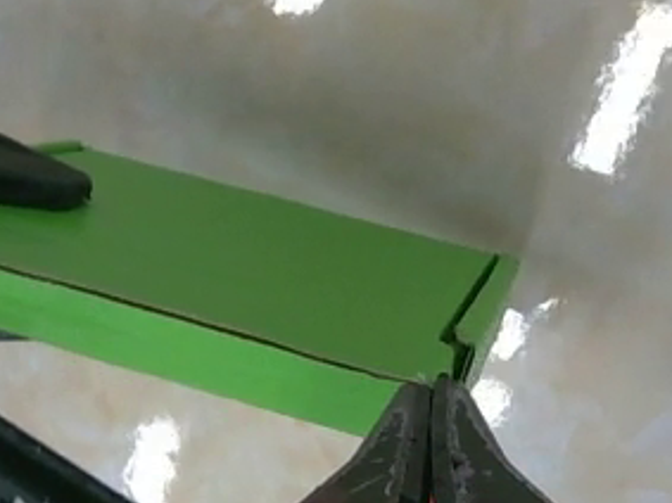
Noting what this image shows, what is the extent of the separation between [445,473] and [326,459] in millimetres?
199

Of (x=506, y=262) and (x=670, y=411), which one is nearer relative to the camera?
(x=506, y=262)

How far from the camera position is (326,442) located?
29.4 cm

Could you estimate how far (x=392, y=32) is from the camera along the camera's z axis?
0.258 metres

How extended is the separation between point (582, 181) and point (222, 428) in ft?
0.479

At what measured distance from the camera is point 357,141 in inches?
10.59

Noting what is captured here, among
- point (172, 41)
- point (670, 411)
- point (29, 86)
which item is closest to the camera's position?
point (670, 411)

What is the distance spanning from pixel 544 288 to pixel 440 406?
133 mm

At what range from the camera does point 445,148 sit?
25.7 centimetres

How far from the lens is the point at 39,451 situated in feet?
1.160

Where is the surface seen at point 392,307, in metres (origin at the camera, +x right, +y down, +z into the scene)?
(0.011, 0.011, 0.180)

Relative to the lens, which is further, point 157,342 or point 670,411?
point 670,411

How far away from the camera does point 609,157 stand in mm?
237

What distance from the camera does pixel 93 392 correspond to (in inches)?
13.13

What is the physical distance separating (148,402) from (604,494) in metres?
0.155

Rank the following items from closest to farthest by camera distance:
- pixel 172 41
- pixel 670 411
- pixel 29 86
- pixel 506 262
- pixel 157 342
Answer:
1. pixel 157 342
2. pixel 506 262
3. pixel 670 411
4. pixel 172 41
5. pixel 29 86

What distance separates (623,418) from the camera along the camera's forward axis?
24.9 cm

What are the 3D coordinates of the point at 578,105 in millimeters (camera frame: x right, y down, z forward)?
(63, -38, 238)

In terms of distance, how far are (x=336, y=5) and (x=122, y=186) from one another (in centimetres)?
8.2

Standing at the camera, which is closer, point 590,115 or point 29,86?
point 590,115

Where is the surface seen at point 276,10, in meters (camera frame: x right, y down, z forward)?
(-0.016, -0.069, 0.273)

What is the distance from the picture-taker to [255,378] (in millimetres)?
165
